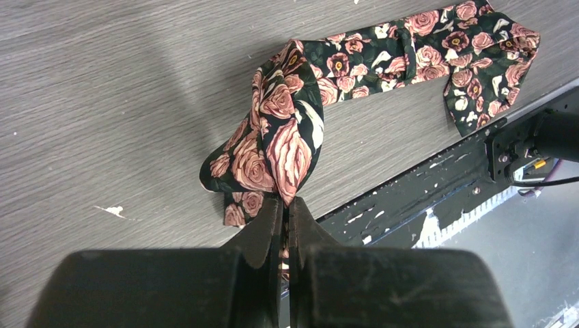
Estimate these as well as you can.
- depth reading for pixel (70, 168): 21.7 cm
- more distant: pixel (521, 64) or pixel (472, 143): pixel (472, 143)
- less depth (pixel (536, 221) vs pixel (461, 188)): pixel (461, 188)
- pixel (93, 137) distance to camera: 21.7 cm
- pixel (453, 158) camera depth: 37.2 cm
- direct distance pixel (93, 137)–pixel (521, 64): 43.1 cm
